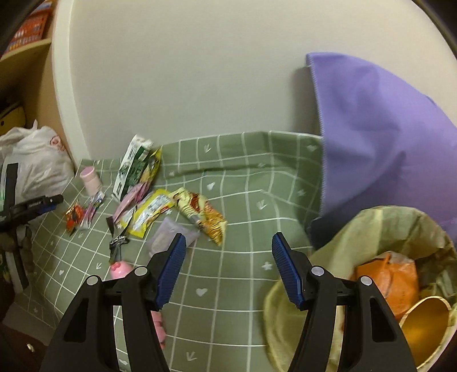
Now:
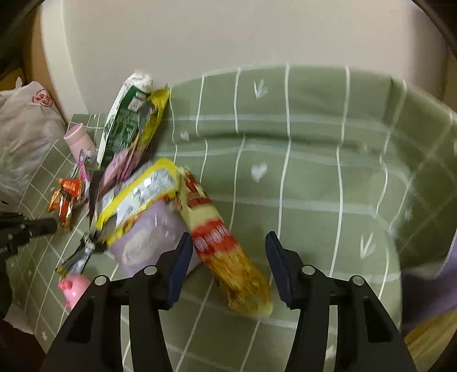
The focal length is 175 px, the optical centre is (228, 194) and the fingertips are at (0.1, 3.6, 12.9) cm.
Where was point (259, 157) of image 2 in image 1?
[210, 179]
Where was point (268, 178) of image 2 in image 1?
[215, 188]
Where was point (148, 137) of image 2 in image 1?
[153, 175]
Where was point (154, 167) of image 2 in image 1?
[158, 191]
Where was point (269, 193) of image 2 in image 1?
[215, 194]
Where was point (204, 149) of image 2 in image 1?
[182, 180]
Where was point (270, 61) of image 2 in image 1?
[212, 130]
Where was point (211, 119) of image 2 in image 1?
[186, 163]
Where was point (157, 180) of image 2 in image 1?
[161, 199]
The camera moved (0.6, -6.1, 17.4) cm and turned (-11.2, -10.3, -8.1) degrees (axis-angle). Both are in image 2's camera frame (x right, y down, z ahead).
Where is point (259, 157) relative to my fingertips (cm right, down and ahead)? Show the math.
Same point in image 1: (210, 179)
Lens distortion: too large to triangulate
Depth by eye: about 15.7 cm
Right of the camera = (x - centre x) * depth / focal length = (259 - 228) * 15.7 / 175 = 2.8 cm
Down from the camera = (y - centre y) * depth / focal length = (157 - 194) * 15.7 / 175 = -3.3 cm
Offset = (right, down, depth) - fingertips = (2.8, -3.3, 15.7) - (0.1, 3.6, 12.9) = (2.7, -6.9, 2.8) cm
Between the fingers? no
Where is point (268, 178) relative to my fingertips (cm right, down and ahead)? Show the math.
Same point in image 1: (215, 188)
Lens distortion: small
With the camera's turn undone = (215, 188) rotated by (11.2, 10.3, 8.1) degrees = (250, 153)
Shift in y = 153 - 178 = -25 px
Pixels from centre = 153 - 194 = -41 px
Depth = (focal length * move down - pixels from centre * move ahead) / shift = (175 * (-6.1) - (-41) * 17.4) / (-25) = (-1067.5 - (-713.4)) / (-25) = -354.1 / (-25) = 14.2 cm
Right of the camera = (x - centre x) * depth / focal length = (268 - 228) * 14.2 / 175 = 3.2 cm
Down from the camera = (y - centre y) * depth / focal length = (178 - 194) * 14.2 / 175 = -1.3 cm
Offset = (right, down, depth) - fingertips = (3.2, -1.3, 14.2) - (0.1, 3.6, 12.9) = (3.1, -4.9, 1.3) cm
Between the fingers? no
